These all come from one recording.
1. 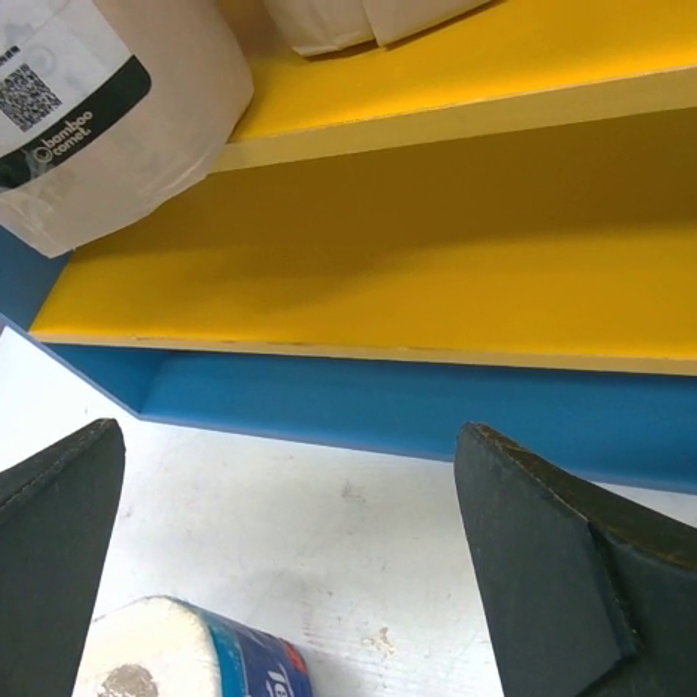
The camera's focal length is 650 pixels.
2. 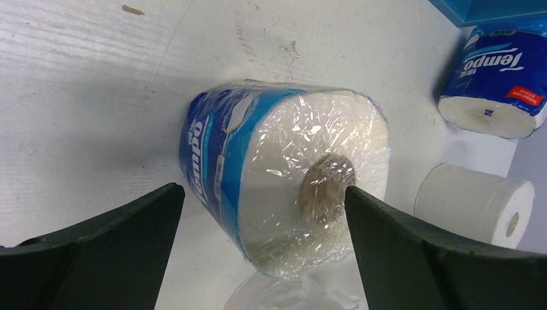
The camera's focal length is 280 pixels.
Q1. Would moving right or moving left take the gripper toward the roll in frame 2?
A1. Right

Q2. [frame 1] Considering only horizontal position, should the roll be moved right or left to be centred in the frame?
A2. Right

